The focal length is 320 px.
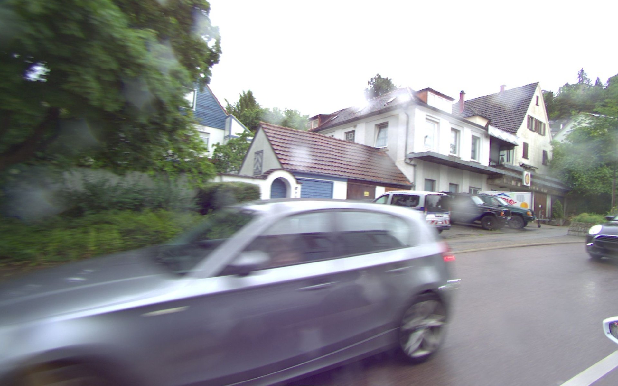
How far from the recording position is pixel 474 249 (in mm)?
8530

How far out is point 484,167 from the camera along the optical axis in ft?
71.1

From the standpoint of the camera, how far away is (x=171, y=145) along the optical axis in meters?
10.3

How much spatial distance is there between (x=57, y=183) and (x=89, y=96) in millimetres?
4621

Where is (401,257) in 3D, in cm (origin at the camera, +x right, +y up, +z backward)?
(79, -52, -278)

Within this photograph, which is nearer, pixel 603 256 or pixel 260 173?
pixel 603 256

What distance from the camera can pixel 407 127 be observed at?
18934mm

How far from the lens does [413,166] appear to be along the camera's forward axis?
19317 millimetres

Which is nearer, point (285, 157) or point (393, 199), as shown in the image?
point (393, 199)

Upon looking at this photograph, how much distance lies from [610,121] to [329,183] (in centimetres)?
1245

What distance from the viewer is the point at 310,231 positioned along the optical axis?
2.48 metres

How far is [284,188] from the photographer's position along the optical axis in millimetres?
14169

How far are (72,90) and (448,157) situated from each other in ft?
61.5

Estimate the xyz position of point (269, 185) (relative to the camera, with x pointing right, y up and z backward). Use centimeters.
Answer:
(-167, 37, -1260)

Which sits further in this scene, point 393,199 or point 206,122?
point 206,122

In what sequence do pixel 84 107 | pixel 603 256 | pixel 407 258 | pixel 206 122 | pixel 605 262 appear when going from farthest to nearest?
pixel 206 122 > pixel 603 256 > pixel 605 262 > pixel 84 107 > pixel 407 258

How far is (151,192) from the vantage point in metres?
10.1

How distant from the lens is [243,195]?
11.8m

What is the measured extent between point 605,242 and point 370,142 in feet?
49.5

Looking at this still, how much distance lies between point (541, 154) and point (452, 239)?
31.8 metres

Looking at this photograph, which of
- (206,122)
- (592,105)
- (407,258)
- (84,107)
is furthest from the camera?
(206,122)

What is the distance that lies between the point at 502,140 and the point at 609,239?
21.2 metres

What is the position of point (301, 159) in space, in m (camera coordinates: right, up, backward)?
(-0.49, 1.63, -15.00)
